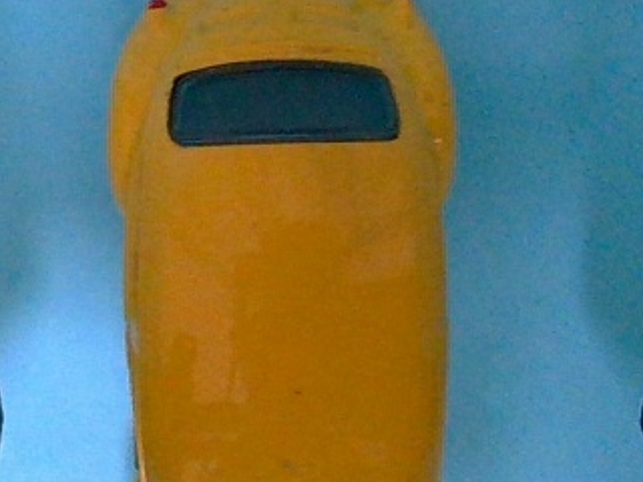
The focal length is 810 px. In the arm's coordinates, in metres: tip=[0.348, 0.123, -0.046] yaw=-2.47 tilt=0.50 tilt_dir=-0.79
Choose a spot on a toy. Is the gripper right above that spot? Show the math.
Toy: at (282, 318)
Spot straight below the gripper: (306, 379)
Error right in the picture: about -0.003 m
Error up in the picture: about 0.010 m
Picture right, in the arm's axes = (cos(yaw), sin(yaw)) = (cos(-2.47), sin(-2.47)) = (-0.783, -0.622)
Picture up, in the arm's axes = (-sin(yaw), cos(yaw)) = (0.622, -0.783)
Move = error right * picture right + error up * picture up = -0.003 * (-0.783, -0.622) + 0.010 * (0.622, -0.783) = (0.009, -0.006) m
Target = tip + move = (0.348, 0.123) + (0.009, -0.006) = (0.357, 0.117) m
Length of the move = sqrt(0.009^2 + (-0.006)^2) = 0.011 m
Lined up (within 0.02 m)? 0.011 < 0.02, so yes
